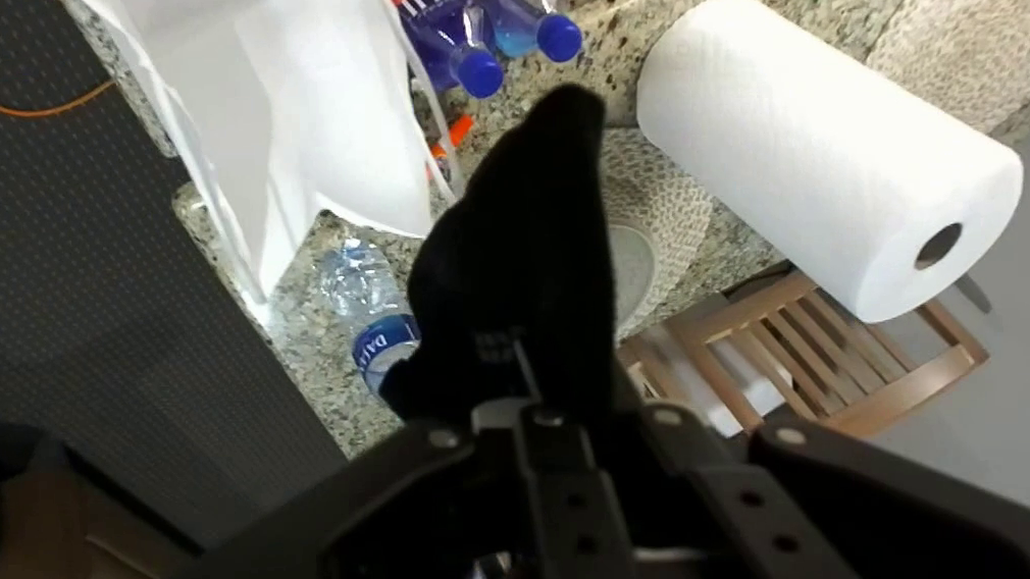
longest side of the paper towel roll at column 872, row 187 - 0.31 m
